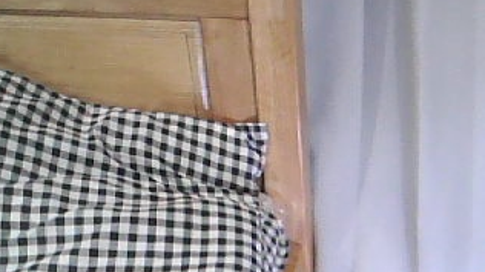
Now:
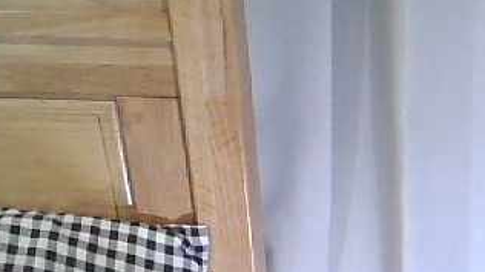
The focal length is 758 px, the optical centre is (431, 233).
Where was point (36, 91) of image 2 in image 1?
[139, 12]
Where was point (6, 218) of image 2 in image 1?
[114, 113]
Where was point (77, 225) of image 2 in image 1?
[167, 120]
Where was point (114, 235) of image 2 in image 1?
[195, 129]
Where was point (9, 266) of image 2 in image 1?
[118, 147]
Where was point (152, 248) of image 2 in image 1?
[224, 139]
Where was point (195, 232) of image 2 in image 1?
[257, 129]
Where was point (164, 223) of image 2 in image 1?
[233, 122]
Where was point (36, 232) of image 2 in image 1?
[137, 123]
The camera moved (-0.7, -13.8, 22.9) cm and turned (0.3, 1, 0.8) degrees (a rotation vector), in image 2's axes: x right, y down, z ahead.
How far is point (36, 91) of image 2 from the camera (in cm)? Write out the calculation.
In image 1: (139, 12)
Lens distortion: small
With the camera's turn undone = (139, 12) rotated by (-0.3, -1, -0.8) degrees = (121, 19)
Parallax in x = 121 - 36 = 85 px
Pixels from centre = 121 - 431 = -310 px
Depth = (focal length * move right - pixels from centre * move ahead) / parallax = (758 * (-0.7) - (-310) * 22.9) / 85 = (-530.6 - (-7099)) / 85 = 6568.4 / 85 = 77.3 cm
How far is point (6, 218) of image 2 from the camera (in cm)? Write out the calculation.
In image 1: (114, 113)
Lens distortion: too large to triangulate
Estimated depth ≈ 81.3 cm
